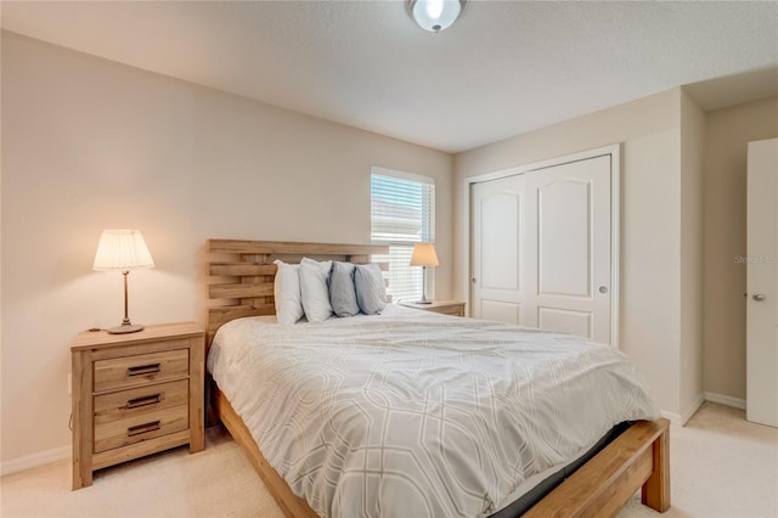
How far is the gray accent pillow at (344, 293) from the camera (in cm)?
260.9
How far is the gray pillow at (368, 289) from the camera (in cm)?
271.1
